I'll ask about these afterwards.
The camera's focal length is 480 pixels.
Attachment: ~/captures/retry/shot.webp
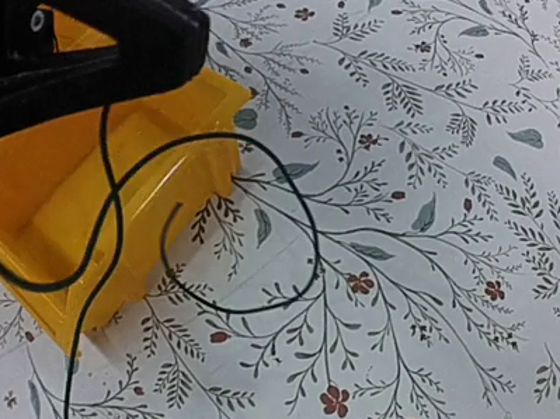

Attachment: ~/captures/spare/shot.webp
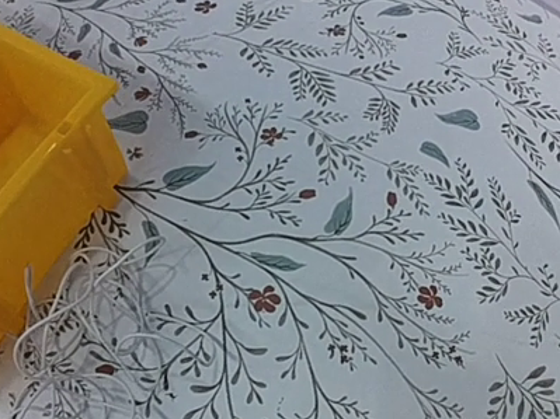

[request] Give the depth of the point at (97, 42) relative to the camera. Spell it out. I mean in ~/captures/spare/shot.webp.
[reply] thirteen inches
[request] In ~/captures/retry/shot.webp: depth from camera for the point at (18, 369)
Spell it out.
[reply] eleven inches
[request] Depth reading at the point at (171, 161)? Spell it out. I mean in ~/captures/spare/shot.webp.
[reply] eleven inches
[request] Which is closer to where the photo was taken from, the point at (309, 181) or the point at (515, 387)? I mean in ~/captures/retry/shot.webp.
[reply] the point at (515, 387)
